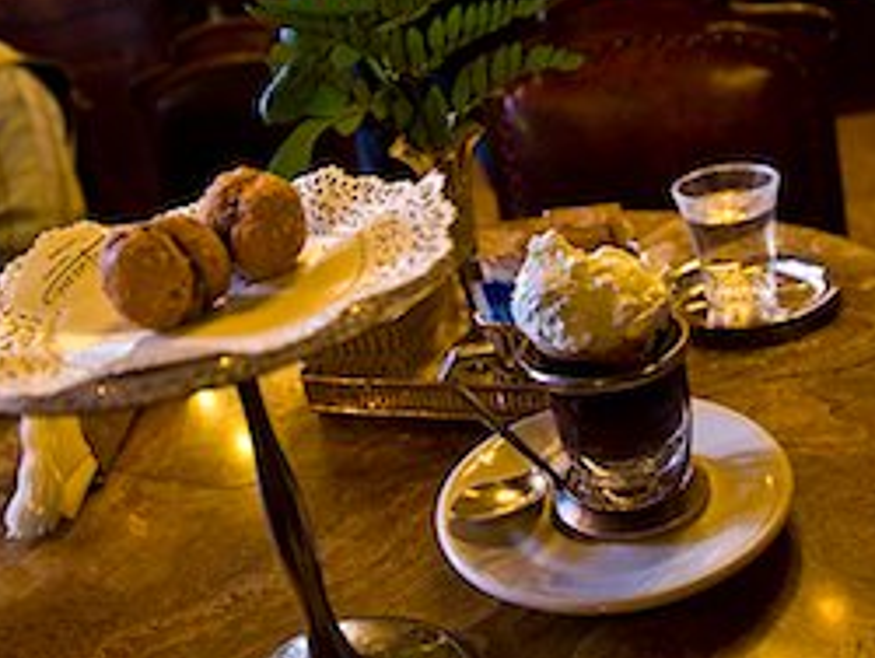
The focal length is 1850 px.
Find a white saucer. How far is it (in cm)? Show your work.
Location: (621, 561)
Edge pixels: (449, 558), (789, 495)
Size in the image = √((789 - 449)² + (558 - 495)²) = 346 px
Physical size ≈ 14.1 cm
Distance = focal length · physical size / size in the image = 1850 · 14.1 / 346 = 75.4 cm
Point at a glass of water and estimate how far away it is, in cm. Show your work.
Location: (733, 239)
Edge pixels: (722, 162), (743, 327)
Size in the image = √((743 - 722)² + (327 - 162)²) = 166 px
Physical size ≈ 8.7 cm
Distance = focal length · physical size / size in the image = 1850 · 8.7 / 166 = 97.0 cm
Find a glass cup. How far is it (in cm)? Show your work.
Location: (621, 435)
Edge pixels: (621, 369), (621, 530)
Size in the image = 530 - 369 = 161 px
Physical size ≈ 6.7 cm
Distance = focal length · physical size / size in the image = 1850 · 6.7 / 161 = 77.0 cm
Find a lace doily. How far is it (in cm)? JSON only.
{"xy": [253, 323], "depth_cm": 63.9}
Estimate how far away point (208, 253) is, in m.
0.662
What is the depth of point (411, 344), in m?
0.937
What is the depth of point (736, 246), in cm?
97.3
